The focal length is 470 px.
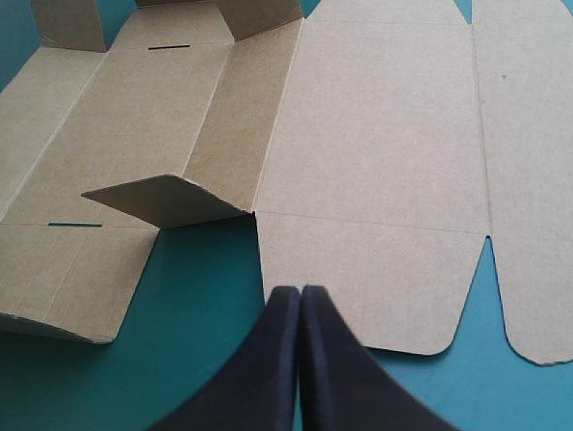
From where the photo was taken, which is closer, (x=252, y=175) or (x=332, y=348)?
(x=332, y=348)

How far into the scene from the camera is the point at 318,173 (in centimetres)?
42.5

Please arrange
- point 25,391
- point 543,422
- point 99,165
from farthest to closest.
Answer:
point 99,165
point 25,391
point 543,422

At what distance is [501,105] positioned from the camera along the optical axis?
0.426 metres

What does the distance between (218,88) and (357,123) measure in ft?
0.556

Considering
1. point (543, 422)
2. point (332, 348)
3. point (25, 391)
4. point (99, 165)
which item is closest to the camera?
point (332, 348)

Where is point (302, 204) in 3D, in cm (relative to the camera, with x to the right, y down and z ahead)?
(1.4, -0.9, 40.8)

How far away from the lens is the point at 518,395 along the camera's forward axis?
28.8cm

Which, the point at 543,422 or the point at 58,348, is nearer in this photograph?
the point at 543,422

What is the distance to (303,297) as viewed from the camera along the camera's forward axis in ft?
0.364

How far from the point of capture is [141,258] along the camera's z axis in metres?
0.407

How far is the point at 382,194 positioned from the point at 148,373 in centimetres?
22.6

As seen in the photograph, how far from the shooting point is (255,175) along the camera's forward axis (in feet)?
1.421

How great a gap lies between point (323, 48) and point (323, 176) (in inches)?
7.40

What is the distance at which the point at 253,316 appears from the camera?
1.167ft

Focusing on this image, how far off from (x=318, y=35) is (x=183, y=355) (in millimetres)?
382

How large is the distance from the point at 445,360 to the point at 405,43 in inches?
13.30

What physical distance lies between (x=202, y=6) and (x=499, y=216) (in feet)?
1.556

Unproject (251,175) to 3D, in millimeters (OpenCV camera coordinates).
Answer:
(-32, -37, 434)

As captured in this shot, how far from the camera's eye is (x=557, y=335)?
30.3 cm

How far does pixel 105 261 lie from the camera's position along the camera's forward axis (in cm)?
41.3

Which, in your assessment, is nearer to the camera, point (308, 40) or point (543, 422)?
point (543, 422)

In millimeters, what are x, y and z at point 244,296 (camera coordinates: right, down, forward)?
(-32, 62, 367)
